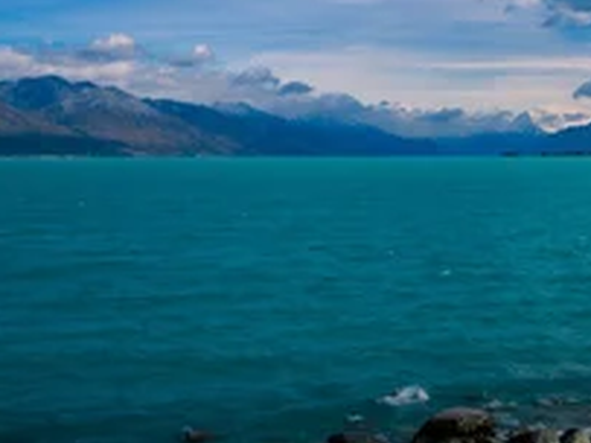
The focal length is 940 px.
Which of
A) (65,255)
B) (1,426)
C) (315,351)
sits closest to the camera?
(1,426)

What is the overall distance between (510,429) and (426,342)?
10.0 meters

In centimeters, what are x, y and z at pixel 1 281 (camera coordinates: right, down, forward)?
(-1462, 286, 5233)

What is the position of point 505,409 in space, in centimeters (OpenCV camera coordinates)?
(555, 495, 2468)

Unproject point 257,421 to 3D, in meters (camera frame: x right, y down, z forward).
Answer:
(-0.81, 5.02, 25.12)

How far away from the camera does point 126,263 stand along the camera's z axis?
192ft

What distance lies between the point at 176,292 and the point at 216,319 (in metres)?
7.85

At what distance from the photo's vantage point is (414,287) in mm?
45175

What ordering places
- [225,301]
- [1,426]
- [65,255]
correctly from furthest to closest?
1. [65,255]
2. [225,301]
3. [1,426]

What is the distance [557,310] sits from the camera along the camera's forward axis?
37421 mm

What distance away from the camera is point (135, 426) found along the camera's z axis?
81.7ft

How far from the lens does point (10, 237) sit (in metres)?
78.7

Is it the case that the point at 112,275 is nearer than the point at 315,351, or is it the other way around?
the point at 315,351

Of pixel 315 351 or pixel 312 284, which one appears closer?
pixel 315 351

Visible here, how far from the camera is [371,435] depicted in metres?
22.9

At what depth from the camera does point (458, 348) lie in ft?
104

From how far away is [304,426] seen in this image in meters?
24.4

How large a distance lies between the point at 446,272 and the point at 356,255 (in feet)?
35.7

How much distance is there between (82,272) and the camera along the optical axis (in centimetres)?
5498

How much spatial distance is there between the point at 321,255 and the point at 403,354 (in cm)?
2938

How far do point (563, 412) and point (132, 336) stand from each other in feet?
55.7

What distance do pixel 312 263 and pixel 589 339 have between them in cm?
2580

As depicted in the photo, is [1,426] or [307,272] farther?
[307,272]
